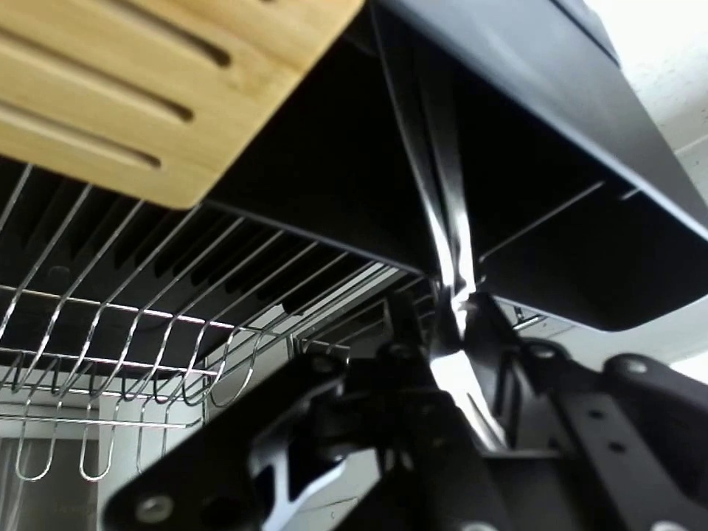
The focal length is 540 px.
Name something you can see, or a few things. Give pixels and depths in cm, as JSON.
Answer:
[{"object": "spoon", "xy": [462, 376], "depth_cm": 16.7}]

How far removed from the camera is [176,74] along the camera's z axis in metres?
0.085

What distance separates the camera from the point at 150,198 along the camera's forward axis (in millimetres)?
109

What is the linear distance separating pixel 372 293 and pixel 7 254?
22.4 centimetres

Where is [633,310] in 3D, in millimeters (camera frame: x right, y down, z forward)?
(110, 18, 218)

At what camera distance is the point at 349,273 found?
1.173 ft

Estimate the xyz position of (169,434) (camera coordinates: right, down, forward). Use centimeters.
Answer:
(-18.2, 16.7, 52.8)

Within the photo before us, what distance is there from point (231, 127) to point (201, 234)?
22.4 centimetres

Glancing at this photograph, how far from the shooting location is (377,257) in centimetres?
14.7

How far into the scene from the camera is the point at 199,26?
7.9 cm

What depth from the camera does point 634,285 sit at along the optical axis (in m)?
0.204

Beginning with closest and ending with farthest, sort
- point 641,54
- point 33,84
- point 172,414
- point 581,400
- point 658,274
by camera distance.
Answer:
point 33,84, point 581,400, point 658,274, point 641,54, point 172,414

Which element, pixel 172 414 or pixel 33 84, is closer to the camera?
pixel 33 84

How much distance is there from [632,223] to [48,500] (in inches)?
32.23

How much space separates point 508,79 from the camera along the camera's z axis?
0.101 metres

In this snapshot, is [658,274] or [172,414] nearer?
[658,274]

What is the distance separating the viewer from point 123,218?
28.6 centimetres

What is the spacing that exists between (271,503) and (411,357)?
4.5 centimetres
